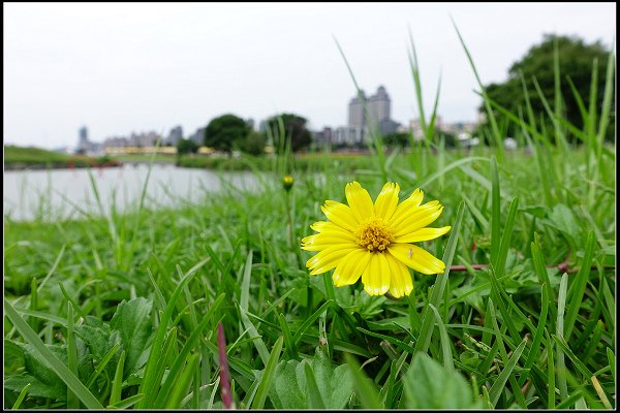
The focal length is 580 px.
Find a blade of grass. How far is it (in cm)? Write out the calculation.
Location: (439, 285)
Edge pixels: (420, 350), (462, 201)
Span in pixels = √((462 − 420)² + (350 − 201)²) = 155 px
Physical span ≈ 4.7 cm
Depth = focal length × physical span / span in pixels = 580 × 4.7 / 155 = 17.6 cm
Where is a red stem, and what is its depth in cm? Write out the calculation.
Location: (559, 266)
Edge pixels: (450, 266), (615, 266)
Span in pixels = 615 − 450 = 165 px
Physical span ≈ 7.2 cm
Depth = focal length × physical span / span in pixels = 580 × 7.2 / 165 = 25.3 cm
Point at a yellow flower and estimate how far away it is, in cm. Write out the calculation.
Location: (375, 240)
Edge pixels: (302, 247), (448, 229)
Span in pixels = √((448 − 302)² + (247 − 229)²) = 147 px
Physical span ≈ 4.3 cm
Depth = focal length × physical span / span in pixels = 580 × 4.3 / 147 = 17.0 cm
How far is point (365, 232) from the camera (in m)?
0.17
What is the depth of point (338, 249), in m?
0.17
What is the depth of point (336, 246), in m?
0.17
